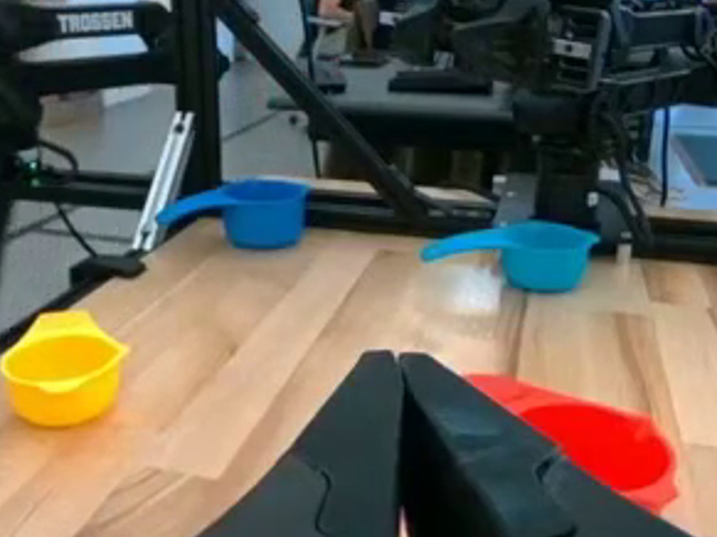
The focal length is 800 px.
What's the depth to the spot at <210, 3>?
747mm.
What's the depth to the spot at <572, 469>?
73mm.
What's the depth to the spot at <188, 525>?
374mm.
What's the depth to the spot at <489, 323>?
593mm.
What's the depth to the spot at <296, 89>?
765mm.
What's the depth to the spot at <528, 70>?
557mm.
